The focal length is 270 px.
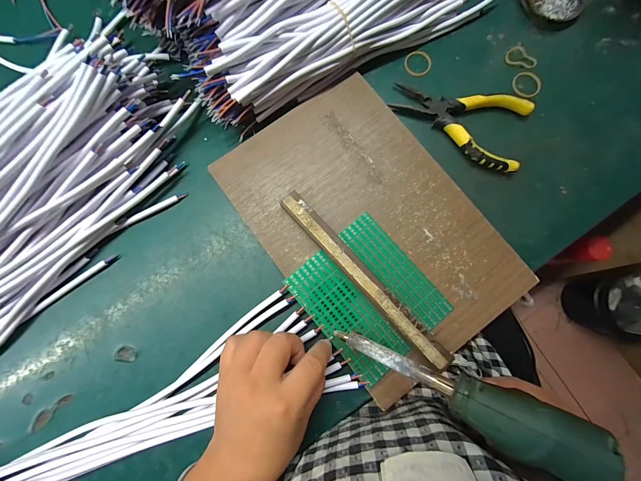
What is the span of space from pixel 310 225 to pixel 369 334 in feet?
0.392

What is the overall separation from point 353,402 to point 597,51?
0.470 metres

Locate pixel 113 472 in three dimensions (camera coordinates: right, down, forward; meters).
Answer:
(-0.188, 0.211, 0.247)

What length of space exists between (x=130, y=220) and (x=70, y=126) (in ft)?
0.304

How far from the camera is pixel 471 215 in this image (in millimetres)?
281

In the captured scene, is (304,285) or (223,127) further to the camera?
(223,127)

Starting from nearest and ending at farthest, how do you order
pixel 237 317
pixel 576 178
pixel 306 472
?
pixel 306 472
pixel 237 317
pixel 576 178

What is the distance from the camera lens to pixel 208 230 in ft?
0.947

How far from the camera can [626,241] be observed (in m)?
0.702

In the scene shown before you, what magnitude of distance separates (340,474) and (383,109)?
32.6cm

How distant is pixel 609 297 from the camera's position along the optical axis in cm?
74.6

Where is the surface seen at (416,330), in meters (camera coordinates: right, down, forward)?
(0.088, 0.082, 0.248)

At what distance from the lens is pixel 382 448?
0.197 m

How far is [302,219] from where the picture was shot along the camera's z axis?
0.265 meters

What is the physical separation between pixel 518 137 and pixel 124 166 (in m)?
0.414

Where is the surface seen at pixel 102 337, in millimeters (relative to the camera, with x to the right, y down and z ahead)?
(-216, 96, 270)

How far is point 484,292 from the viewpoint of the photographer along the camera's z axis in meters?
0.269

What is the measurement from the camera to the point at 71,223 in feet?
0.860

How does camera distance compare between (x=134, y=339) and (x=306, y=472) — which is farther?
(x=134, y=339)

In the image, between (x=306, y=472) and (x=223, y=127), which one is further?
(x=223, y=127)

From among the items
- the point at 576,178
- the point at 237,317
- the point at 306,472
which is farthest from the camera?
the point at 576,178

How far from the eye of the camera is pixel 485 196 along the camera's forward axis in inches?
11.73

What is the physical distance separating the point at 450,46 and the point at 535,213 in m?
0.215
